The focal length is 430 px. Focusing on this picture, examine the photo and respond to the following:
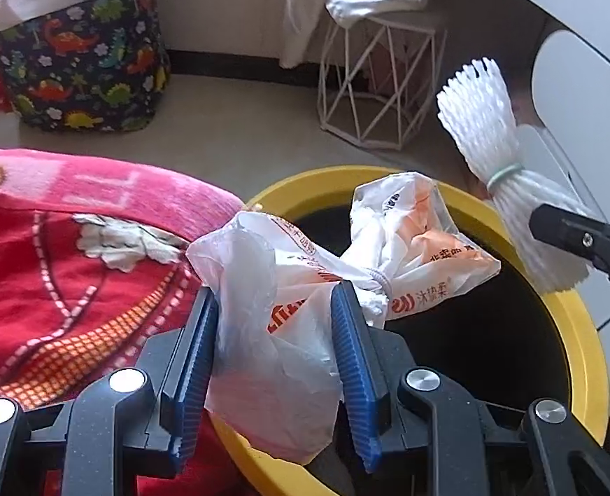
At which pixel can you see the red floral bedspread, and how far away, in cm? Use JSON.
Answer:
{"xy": [5, 257], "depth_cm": 24.0}

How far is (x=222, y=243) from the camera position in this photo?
0.390 ft

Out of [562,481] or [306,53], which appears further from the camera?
[306,53]

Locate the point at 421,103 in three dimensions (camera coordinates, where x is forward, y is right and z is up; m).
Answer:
(1.229, 0.362, 0.431)

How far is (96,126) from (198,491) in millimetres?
1151

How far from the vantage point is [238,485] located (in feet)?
0.759

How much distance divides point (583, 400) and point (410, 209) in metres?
0.179

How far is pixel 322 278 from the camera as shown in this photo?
12.6 cm

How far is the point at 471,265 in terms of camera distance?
0.186 metres

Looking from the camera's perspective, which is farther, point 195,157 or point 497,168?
point 195,157

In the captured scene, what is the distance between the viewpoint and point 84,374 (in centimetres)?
20.4

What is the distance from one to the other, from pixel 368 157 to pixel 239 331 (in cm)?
117.5

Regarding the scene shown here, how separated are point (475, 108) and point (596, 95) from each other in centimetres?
46.2

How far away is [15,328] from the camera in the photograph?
0.697ft

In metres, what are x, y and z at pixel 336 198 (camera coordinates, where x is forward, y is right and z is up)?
(0.302, 0.022, 0.035)

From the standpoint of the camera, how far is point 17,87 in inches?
37.90

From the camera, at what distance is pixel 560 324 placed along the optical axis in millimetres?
276

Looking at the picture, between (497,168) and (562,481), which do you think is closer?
(562,481)
